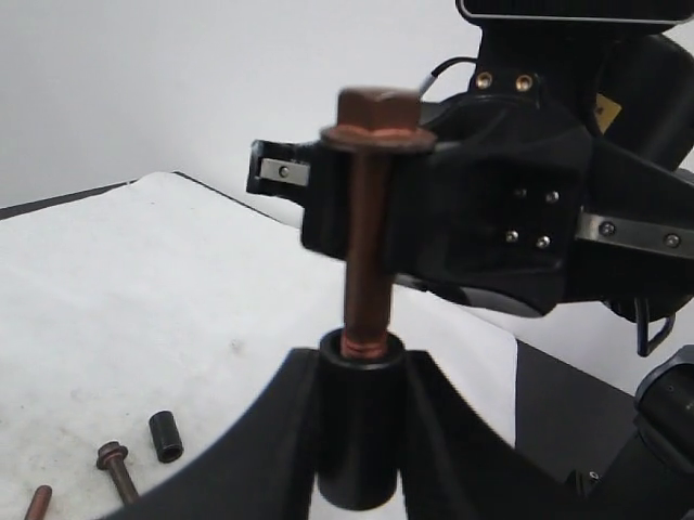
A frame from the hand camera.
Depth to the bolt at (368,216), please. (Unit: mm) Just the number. 93
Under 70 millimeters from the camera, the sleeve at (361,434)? no
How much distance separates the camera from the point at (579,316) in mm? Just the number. 730
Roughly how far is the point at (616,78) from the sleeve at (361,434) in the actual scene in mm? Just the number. 160
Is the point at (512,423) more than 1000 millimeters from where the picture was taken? no
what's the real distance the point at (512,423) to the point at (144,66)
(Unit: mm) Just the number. 729
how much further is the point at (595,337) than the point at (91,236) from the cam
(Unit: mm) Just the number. 112
